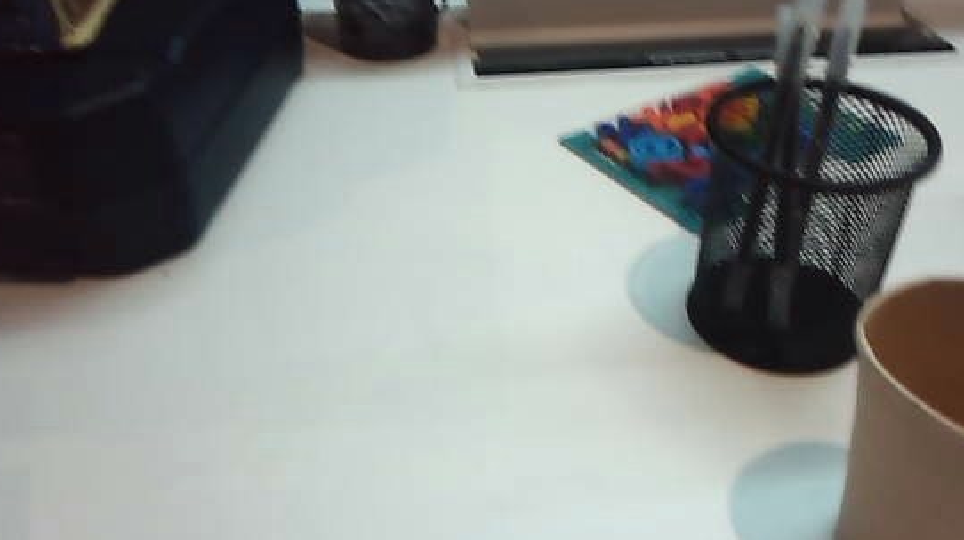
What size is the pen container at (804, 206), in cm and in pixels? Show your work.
Real span ~ 12.1 cm
Edge pixels: (797, 371), (829, 89)
Apparent span = sqrt((829 - 797)**2 + (371 - 89)**2) = 284 px
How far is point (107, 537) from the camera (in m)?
0.28
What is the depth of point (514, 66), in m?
0.60
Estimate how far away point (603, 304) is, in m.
0.39
